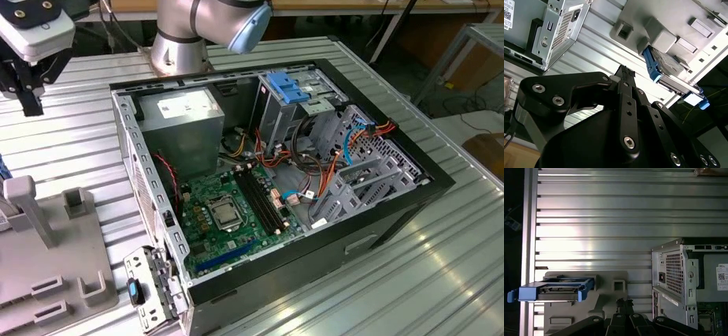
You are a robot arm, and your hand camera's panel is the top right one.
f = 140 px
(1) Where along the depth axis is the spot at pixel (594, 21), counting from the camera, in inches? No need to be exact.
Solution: ~13 inches
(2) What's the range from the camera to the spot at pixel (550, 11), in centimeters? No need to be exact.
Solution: ~16 centimeters
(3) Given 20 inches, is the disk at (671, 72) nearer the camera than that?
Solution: Yes
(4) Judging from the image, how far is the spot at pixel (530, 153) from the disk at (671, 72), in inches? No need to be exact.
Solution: ~44 inches
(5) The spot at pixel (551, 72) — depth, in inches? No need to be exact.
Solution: ~16 inches
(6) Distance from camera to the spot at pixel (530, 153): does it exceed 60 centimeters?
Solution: Yes
